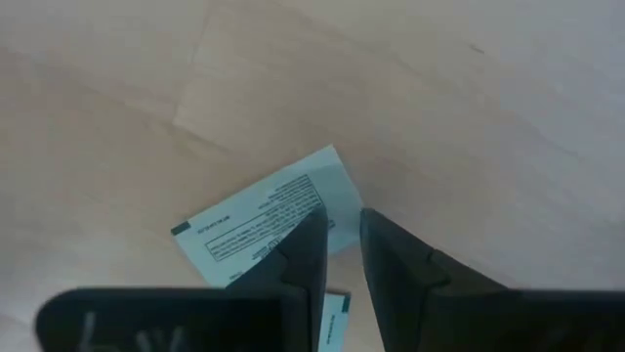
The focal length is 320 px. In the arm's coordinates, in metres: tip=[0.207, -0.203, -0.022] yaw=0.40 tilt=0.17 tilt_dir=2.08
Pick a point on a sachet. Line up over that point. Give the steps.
Sachet: pixel (267, 226)
Where the gripper would land: (341, 226)
Error right in the picture ≈ -0.024 m
Error up in the picture ≈ 0.004 m
Picture right, in the arm's axes = (cos(yaw), sin(yaw)) = (cos(0.40), sin(0.40)) = (0.921, 0.389)
Picture up, in the arm's axes = (-sin(yaw), cos(yaw)) = (-0.389, 0.921)
Move = error right × picture right + error up × picture up = -0.024 × (0.921, 0.389) + 0.004 × (-0.389, 0.921) = (-0.024, -0.006) m
New position = tip + move = (0.207, -0.203) + (-0.024, -0.006) = (0.183, -0.209) m
Length of the move = √((-0.024)² + (-0.006)²) = 0.025 m
Lined up before the move (within 0.02 m)? 0.025 ≥ 0.02, so no
